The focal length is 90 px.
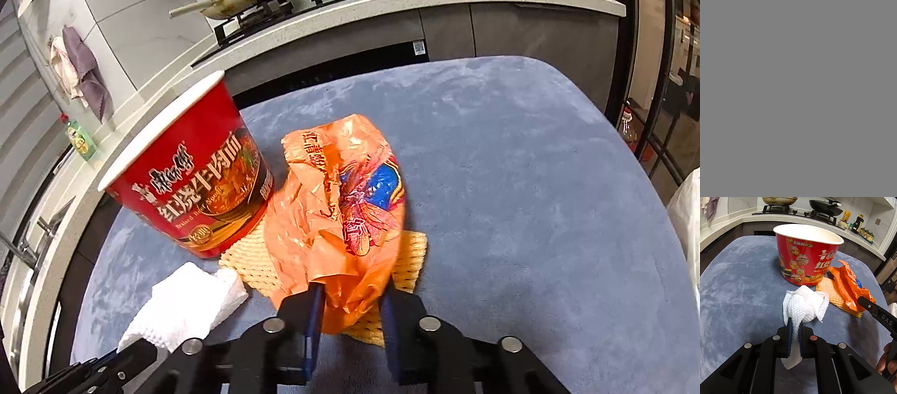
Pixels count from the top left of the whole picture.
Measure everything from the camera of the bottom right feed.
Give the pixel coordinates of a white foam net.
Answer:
(807,303)

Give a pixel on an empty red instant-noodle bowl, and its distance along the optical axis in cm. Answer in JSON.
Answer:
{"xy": [807, 257], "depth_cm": 13.4}

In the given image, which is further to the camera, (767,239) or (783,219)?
(783,219)

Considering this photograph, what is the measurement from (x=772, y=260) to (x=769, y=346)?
0.731ft

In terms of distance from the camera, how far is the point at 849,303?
174mm

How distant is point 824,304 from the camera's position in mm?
158

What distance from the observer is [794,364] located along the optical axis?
102mm

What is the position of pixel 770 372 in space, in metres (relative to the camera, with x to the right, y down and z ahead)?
(-0.016, 0.046, 0.039)

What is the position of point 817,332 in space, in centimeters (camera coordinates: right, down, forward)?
(3.4, 6.5, 15.3)

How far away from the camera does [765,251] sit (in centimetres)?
25.7

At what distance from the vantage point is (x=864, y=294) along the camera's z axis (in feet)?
0.53

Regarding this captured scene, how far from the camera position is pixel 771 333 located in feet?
0.45

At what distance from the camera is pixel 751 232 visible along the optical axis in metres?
0.51

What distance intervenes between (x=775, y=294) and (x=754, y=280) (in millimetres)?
59

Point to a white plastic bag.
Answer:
(896, 310)

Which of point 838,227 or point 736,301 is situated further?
point 838,227

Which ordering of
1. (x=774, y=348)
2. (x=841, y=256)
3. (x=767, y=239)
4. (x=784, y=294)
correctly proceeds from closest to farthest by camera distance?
(x=774, y=348) → (x=784, y=294) → (x=767, y=239) → (x=841, y=256)

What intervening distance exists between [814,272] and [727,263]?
240 mm

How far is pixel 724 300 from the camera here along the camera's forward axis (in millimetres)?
145

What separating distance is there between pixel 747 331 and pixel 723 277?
152 mm
